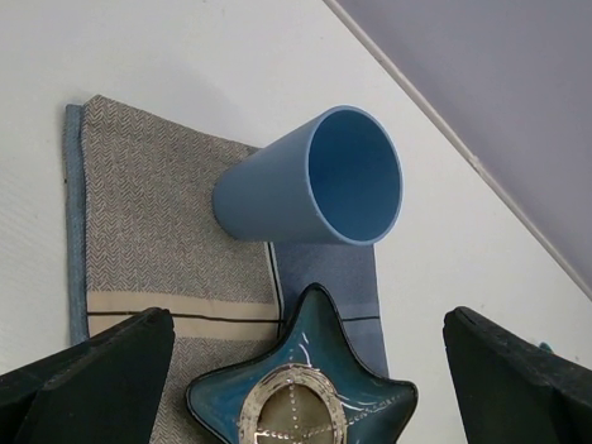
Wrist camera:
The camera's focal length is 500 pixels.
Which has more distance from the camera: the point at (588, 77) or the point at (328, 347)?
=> point at (588, 77)
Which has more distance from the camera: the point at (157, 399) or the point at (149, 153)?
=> point at (149, 153)
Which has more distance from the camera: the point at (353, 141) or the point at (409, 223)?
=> point at (409, 223)
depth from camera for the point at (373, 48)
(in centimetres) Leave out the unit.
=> 61.4
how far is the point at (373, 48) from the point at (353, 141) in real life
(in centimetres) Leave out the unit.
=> 31.7
